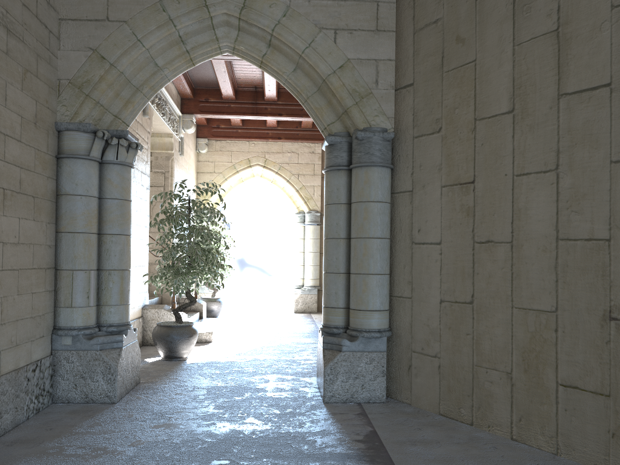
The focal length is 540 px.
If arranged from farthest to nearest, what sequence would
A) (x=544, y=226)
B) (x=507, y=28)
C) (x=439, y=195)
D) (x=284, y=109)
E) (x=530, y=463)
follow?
(x=284, y=109)
(x=439, y=195)
(x=507, y=28)
(x=544, y=226)
(x=530, y=463)

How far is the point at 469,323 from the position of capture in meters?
3.00

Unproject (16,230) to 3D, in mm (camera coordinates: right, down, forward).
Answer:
(-1555, -141, 2843)

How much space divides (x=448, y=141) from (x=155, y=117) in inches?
163

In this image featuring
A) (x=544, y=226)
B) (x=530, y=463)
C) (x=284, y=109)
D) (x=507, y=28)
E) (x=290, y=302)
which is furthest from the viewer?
(x=290, y=302)

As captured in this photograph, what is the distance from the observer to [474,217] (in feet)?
9.77

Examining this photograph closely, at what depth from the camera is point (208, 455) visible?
8.10 feet

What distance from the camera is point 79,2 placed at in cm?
335

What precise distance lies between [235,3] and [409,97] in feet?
4.15

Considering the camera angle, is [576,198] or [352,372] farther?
[352,372]

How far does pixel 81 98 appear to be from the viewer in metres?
3.35

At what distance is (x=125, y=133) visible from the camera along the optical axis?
3.48 m

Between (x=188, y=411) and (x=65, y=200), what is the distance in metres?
1.49

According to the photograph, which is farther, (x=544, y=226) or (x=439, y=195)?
(x=439, y=195)

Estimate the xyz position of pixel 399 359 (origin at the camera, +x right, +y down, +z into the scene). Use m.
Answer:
(0.58, 0.67, 3.49)

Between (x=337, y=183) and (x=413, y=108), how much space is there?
0.68 meters

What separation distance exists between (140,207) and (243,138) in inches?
156

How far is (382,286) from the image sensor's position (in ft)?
11.3

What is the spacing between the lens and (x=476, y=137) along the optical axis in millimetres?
2977

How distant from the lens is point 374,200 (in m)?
3.42

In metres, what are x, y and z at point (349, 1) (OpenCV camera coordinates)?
(0.26, -1.65, 3.45)

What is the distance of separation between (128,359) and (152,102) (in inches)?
128

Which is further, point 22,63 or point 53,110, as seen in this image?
point 53,110
